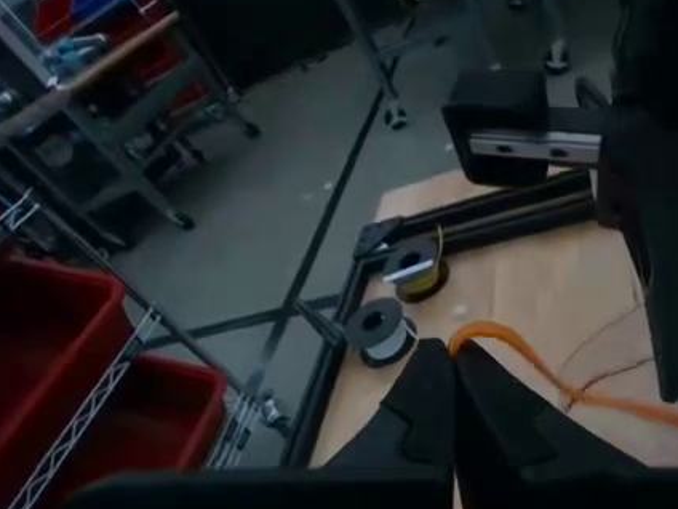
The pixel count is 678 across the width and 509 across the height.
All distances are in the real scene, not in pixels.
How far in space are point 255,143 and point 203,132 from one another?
1.244 m

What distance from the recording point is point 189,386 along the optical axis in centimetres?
134.0

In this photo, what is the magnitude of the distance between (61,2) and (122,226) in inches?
76.29

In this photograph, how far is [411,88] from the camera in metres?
3.125

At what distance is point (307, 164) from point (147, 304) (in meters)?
2.024

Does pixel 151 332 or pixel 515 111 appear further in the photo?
pixel 151 332

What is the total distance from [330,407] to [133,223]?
365.5 centimetres

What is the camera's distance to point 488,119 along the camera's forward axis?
0.184 metres

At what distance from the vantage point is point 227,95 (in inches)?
160.85

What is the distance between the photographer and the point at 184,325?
8.070 feet

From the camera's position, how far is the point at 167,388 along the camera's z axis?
136.2cm

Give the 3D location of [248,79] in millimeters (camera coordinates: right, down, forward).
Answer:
(-766, -1520, 4695)

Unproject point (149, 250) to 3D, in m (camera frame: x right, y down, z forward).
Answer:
(-1.169, -0.021, 3.426)

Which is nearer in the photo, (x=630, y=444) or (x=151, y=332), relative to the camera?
(x=630, y=444)

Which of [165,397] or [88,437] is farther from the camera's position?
[165,397]

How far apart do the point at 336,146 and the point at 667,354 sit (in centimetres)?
303.0

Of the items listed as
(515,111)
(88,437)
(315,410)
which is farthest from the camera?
(88,437)

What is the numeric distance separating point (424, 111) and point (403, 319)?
2.447 m

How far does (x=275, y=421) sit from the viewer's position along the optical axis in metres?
1.358

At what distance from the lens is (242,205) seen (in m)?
3.183

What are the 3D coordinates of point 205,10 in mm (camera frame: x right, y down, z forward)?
(-1055, -1961, 4397)

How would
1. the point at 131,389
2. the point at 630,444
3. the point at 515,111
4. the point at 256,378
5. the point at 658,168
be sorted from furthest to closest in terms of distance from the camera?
the point at 256,378
the point at 131,389
the point at 630,444
the point at 515,111
the point at 658,168

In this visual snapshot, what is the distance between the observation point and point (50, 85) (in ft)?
11.219
